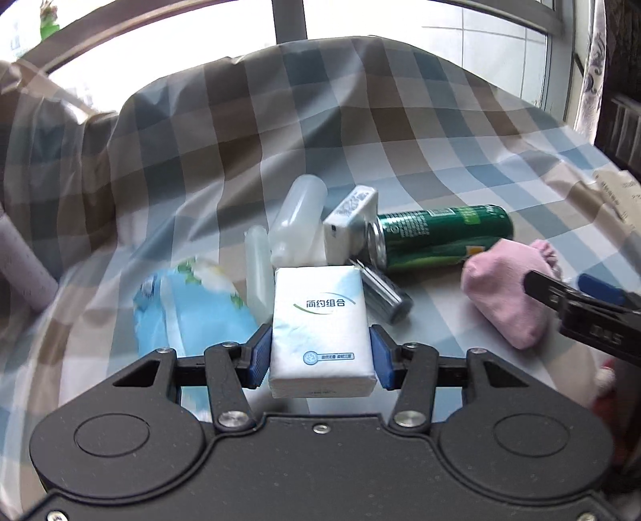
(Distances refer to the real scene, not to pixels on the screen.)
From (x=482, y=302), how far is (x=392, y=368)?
14.8 cm

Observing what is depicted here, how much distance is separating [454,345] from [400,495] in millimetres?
197

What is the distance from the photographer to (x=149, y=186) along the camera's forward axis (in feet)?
1.250

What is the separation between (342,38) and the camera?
398 mm

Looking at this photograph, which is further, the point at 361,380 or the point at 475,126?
the point at 475,126

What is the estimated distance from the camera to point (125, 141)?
35.0 centimetres

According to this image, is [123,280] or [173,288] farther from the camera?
[123,280]

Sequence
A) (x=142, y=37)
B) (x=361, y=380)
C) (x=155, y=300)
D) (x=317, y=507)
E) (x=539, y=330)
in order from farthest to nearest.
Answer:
(x=142, y=37), (x=155, y=300), (x=539, y=330), (x=361, y=380), (x=317, y=507)

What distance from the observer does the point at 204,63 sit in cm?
35.9

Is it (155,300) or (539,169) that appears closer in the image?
(155,300)

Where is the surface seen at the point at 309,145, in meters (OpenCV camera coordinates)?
(-0.018, -0.155, 0.379)

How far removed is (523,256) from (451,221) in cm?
7.7

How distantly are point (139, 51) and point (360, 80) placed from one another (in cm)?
53.4

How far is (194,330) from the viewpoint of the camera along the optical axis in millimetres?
186

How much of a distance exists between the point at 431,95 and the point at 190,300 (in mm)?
489

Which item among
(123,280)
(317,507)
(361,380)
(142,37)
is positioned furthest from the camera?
(142,37)

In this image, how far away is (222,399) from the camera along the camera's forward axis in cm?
6.7

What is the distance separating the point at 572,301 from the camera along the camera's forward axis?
128mm

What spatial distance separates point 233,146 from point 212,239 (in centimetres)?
14.7

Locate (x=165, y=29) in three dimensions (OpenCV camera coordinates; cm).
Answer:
(-36.2, -53.1, 45.9)

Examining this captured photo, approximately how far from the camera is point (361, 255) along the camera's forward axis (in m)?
0.264

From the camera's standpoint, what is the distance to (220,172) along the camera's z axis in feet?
1.306

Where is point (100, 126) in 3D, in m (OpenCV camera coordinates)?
(-0.345, -0.209, 0.331)
